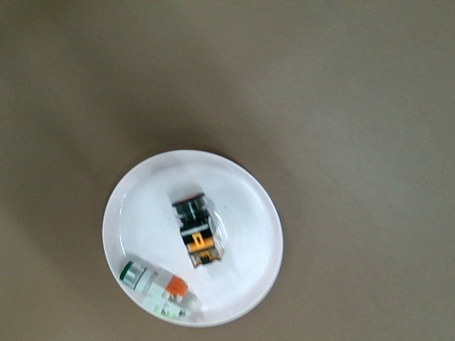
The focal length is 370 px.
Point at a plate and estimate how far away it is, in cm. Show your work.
Position in the image: (228, 286)
Opposite edges: (103, 238), (282, 238)
Apparent span = 282 - 103 = 179 px
Actual span: about 18.5 cm
Depth = focal length * actual span / apparent span = 370 * 18.5 / 179 = 38.2 cm
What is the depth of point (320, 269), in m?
0.37
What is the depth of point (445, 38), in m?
0.30
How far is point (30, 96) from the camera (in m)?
0.38
